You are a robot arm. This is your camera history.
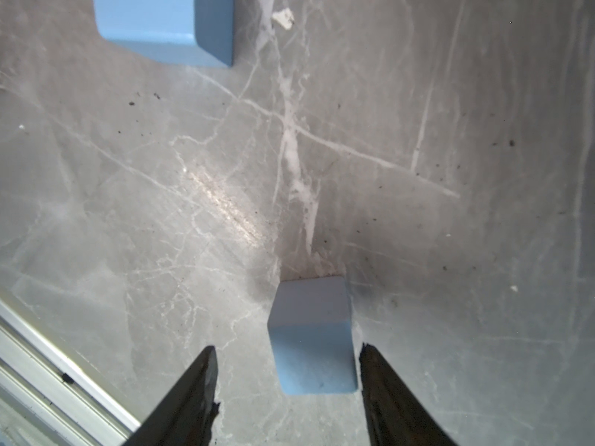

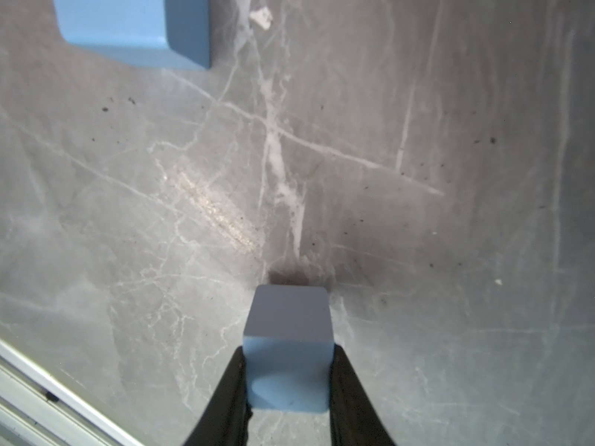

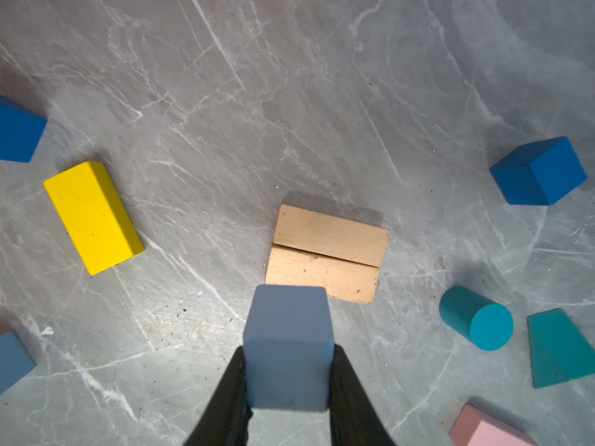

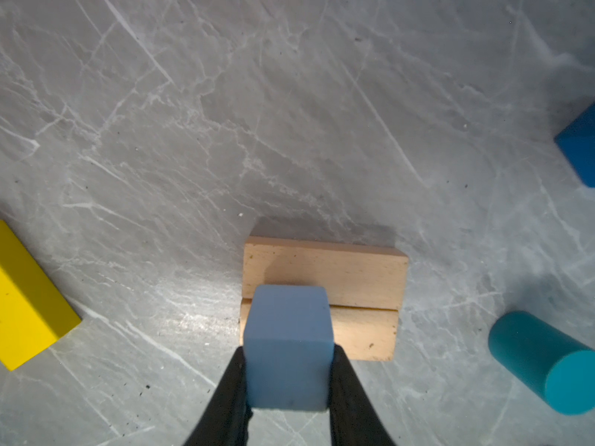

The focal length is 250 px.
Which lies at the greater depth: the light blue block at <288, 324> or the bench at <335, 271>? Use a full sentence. Comparing how far the light blue block at <288, 324> and the bench at <335, 271> are from the camera, the farther is the bench.
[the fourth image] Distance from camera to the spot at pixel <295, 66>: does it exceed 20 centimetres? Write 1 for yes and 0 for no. 0
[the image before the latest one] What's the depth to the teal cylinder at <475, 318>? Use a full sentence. The camera is separated from the teal cylinder at <475, 318> by 16.5 centimetres.
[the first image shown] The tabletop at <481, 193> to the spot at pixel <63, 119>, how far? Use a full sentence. The distance separating the tabletop at <481, 193> and the spot at pixel <63, 119> is roughly 17.9 centimetres.
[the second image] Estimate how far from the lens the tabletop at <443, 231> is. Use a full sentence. Measured from the camera, the tabletop at <443, 231> is 10.5 centimetres away.
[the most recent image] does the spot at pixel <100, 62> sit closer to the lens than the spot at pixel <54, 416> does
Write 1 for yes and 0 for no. 1
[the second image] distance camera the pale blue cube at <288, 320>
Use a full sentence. The distance between the camera and the pale blue cube at <288, 320> comes out to 8.8 centimetres.
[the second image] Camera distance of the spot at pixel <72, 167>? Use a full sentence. The range from the camera to the spot at pixel <72, 167> is 10.4 centimetres.
